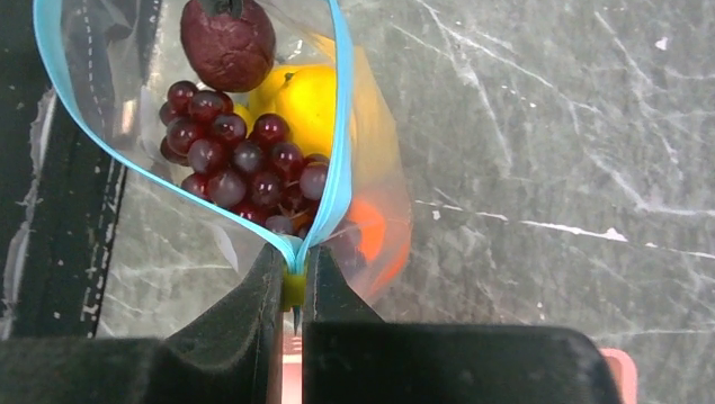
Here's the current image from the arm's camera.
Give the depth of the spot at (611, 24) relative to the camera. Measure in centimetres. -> The depth is 44.6 centimetres.
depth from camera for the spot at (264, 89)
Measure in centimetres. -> Around 30.0 centimetres.
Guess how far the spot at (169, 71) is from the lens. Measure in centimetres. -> 37.8 centimetres or so.
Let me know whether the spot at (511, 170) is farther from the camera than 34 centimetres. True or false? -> True
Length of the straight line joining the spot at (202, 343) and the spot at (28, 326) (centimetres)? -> That's roughly 37.6 centimetres.
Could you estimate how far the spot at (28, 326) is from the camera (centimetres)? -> The camera is 36.0 centimetres from the spot at (28, 326).
